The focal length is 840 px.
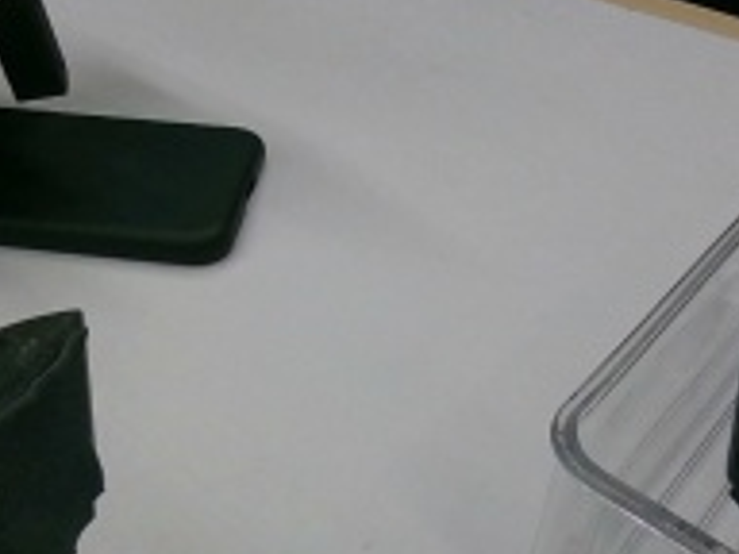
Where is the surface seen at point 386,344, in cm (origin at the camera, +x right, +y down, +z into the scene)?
(0.5, 2.0, 24.3)

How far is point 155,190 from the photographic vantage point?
28.2 cm

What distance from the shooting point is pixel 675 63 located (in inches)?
16.25

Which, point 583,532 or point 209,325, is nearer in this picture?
point 583,532

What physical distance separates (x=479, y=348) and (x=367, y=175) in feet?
0.33

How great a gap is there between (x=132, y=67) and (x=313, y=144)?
107 millimetres

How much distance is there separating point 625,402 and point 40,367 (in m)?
0.10

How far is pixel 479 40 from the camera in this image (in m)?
0.42

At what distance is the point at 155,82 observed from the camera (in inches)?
14.59

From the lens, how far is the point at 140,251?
0.27 meters

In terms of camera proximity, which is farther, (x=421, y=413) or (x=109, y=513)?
(x=421, y=413)

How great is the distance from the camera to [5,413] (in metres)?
0.07

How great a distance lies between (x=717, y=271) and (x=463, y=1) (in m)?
0.34

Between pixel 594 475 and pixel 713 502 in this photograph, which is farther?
pixel 713 502

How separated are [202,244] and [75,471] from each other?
7.33 inches

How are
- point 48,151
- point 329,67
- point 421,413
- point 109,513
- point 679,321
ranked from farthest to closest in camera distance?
point 329,67 > point 48,151 > point 421,413 > point 109,513 > point 679,321

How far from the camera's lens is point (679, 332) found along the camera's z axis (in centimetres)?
15.4

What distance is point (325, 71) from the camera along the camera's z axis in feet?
1.28

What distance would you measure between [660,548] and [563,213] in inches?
8.01

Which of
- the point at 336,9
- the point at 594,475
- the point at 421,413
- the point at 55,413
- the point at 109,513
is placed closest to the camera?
the point at 55,413

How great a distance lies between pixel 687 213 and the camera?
0.31m

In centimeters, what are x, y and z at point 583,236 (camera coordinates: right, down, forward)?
(7.4, -1.4, 29.3)

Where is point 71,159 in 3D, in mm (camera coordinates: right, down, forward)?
(-106, -41, 294)
